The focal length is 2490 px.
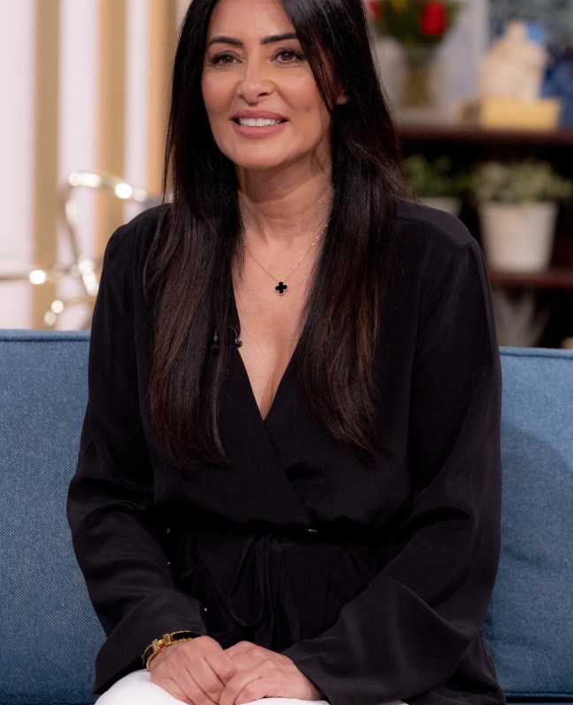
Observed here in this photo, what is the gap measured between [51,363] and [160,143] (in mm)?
6623

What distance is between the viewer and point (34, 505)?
3.64m

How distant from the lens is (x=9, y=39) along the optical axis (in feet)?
24.7

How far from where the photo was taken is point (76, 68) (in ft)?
28.0

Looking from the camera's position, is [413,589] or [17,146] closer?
[413,589]

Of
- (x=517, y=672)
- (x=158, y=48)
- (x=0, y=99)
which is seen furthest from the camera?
(x=158, y=48)

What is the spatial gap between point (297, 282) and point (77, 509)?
43 cm

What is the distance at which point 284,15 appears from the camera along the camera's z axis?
3.18 metres

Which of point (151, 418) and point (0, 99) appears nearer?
point (151, 418)

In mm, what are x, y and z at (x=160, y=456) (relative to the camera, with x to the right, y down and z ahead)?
(-163, 134, 3237)

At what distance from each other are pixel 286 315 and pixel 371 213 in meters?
0.18

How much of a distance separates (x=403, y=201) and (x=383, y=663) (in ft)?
2.40

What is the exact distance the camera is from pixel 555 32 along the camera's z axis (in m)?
12.5

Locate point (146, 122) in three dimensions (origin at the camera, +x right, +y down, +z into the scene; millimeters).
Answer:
(-576, -947, 10271)

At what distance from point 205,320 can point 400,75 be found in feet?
26.3

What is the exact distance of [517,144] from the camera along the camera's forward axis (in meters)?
10.7

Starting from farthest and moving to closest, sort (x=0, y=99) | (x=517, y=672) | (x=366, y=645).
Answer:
(x=0, y=99)
(x=517, y=672)
(x=366, y=645)

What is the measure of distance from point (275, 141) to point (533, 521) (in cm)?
71

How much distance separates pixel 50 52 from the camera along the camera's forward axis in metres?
7.88

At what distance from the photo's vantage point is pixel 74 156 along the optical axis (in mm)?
8741

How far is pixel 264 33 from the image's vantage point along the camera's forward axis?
3186mm

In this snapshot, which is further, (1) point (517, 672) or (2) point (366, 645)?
(1) point (517, 672)

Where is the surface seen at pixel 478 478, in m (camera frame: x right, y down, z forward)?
(0.23, 0.15, 3.02)
